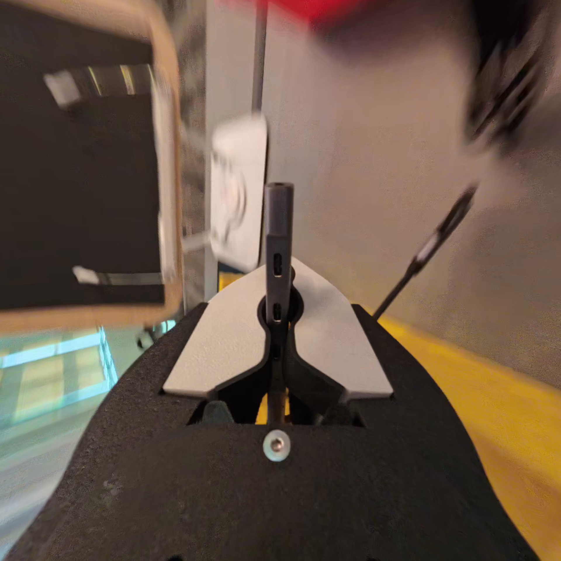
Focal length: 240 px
Which of the plug at (442, 235) and the slim grey hub at (277, 218) is the camera farther from?
Answer:
The plug
Need depth of the red bin at (303, 12) from the camera. A rough figure will do. Say it as you would aloud.
Answer:
Two hundred nineteen millimetres
Camera distance of the spot at (364, 406)? A rough figure will do. Say it as you would aloud.
Answer:
Sixty-one millimetres
Looking at this photo, what's the depth of the spot at (203, 154)? A rough figure will do. Say it as you would aloud.
Answer:
One thousand nine hundred nine millimetres
